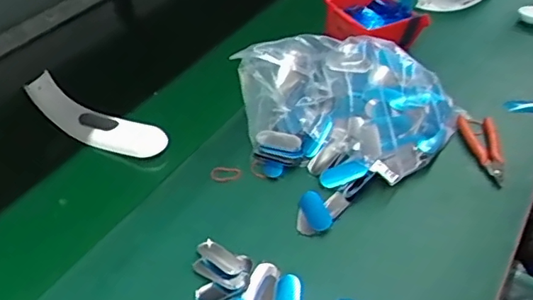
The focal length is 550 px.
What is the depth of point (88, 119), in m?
0.712
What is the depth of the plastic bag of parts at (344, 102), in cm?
67.7
